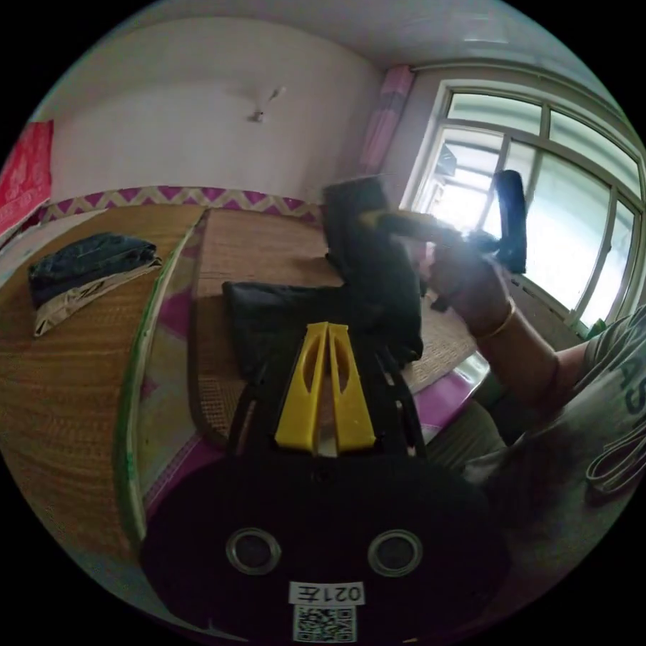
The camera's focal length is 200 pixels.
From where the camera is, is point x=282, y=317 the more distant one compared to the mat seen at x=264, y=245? nope
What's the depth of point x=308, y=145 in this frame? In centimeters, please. 150.0
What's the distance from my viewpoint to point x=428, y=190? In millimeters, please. 1509
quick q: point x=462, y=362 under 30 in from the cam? yep
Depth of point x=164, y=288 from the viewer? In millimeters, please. 419
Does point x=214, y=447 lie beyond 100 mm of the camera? yep
